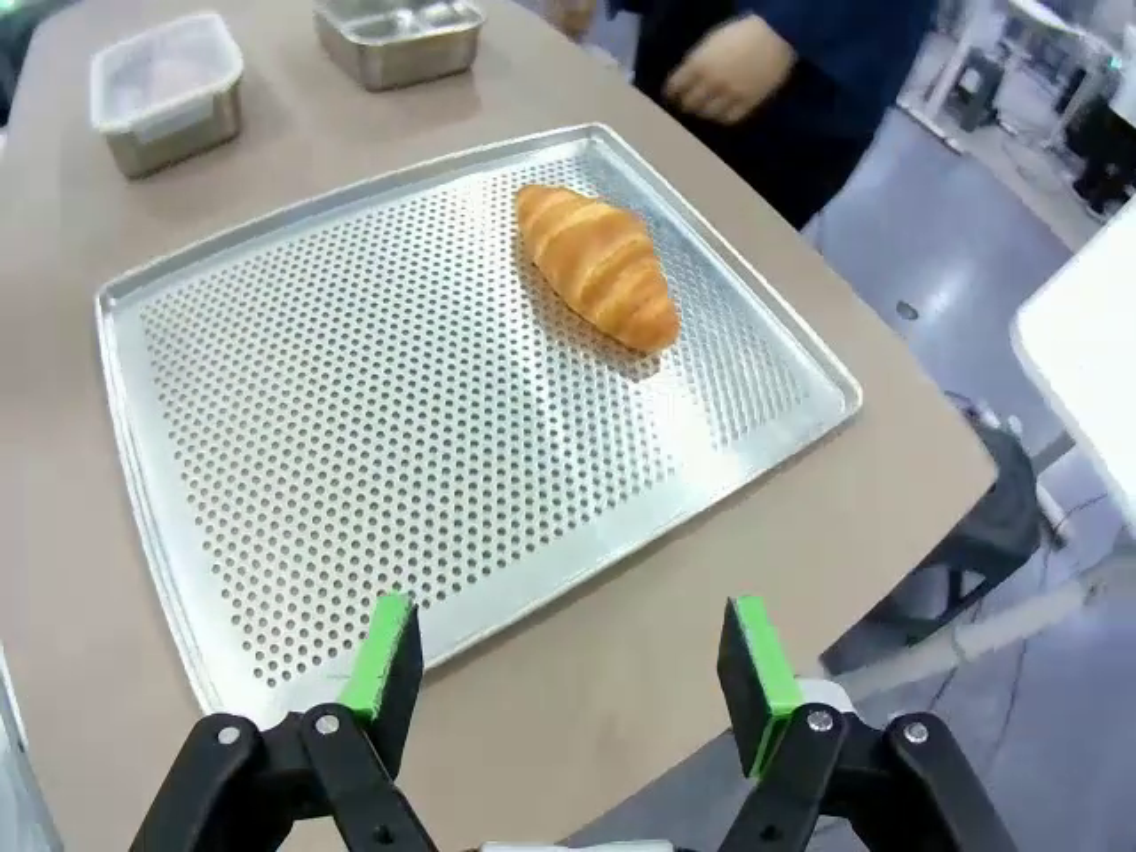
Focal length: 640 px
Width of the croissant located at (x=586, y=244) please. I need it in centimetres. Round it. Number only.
7

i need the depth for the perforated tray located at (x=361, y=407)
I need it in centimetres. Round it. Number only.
33

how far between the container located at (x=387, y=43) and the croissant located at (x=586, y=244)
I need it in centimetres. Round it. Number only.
28

